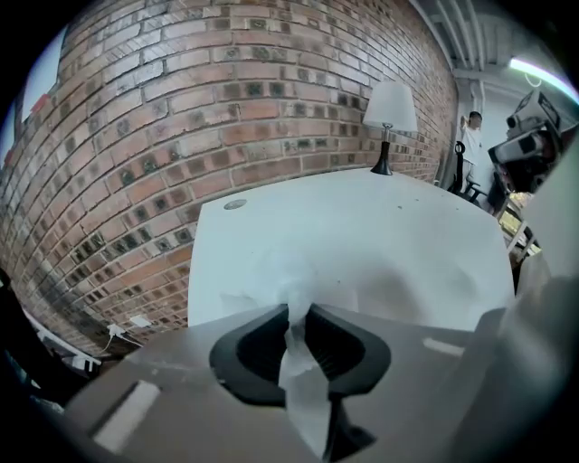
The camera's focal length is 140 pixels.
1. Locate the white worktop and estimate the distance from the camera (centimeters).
(381, 226), 20.5 centimeters
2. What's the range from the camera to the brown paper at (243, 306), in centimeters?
No brown paper in view, so I can't say.
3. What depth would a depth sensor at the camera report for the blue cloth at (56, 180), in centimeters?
I can't spot any blue cloth.
